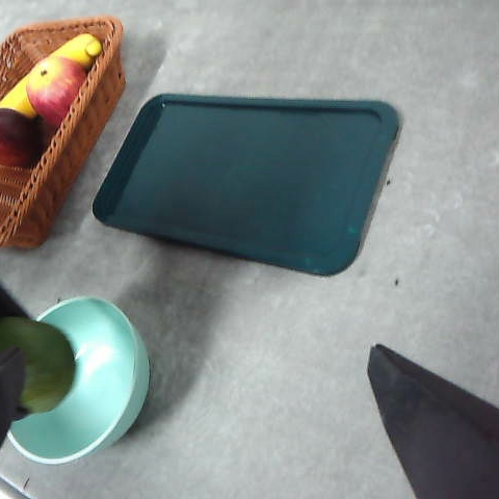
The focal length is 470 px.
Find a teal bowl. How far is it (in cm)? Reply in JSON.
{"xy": [100, 385], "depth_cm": 39.2}
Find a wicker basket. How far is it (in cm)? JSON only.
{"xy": [74, 135], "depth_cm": 48.9}
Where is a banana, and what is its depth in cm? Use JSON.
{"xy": [79, 49], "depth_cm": 51.4}
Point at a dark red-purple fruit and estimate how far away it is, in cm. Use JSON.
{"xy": [7, 137], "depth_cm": 49.6}
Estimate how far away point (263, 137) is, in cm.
43.7
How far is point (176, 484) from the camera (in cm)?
33.3
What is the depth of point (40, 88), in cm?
49.8
